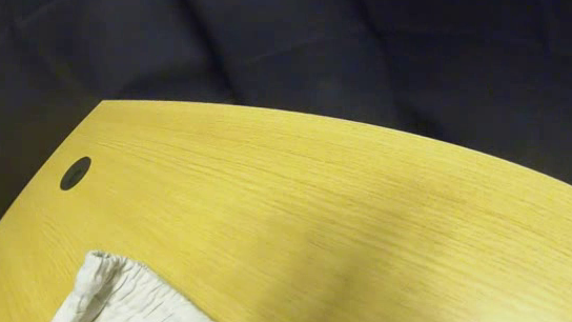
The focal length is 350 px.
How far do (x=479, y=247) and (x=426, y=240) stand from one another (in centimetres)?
3.0

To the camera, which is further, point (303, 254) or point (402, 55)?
point (402, 55)

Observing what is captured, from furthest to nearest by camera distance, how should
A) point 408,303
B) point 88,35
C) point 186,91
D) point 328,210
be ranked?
1. point 186,91
2. point 88,35
3. point 328,210
4. point 408,303

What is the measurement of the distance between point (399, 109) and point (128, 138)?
43.1cm

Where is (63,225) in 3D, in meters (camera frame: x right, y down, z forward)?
(-0.215, 0.064, 0.271)

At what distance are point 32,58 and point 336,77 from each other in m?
0.457

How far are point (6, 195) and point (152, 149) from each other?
0.253 m

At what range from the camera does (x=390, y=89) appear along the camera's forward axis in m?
0.541

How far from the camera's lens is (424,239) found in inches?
6.29

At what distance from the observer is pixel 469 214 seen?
16.1cm

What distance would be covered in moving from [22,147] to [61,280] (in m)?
0.262

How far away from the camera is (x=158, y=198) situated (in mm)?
250

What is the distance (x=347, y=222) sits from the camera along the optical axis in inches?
7.06

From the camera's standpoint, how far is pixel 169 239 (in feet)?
0.694

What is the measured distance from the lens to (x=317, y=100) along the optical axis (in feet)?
1.927

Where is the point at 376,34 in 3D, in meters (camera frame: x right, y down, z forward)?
(0.150, -0.226, 0.480)

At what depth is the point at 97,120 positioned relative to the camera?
0.415m

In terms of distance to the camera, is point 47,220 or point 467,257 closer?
point 467,257

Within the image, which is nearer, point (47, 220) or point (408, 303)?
point (408, 303)

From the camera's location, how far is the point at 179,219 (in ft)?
0.734

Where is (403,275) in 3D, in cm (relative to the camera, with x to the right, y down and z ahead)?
(6.0, 5.8, 15.0)

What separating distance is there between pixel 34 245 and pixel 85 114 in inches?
10.07

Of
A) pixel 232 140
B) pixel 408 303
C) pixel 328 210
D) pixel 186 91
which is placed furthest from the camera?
pixel 186 91
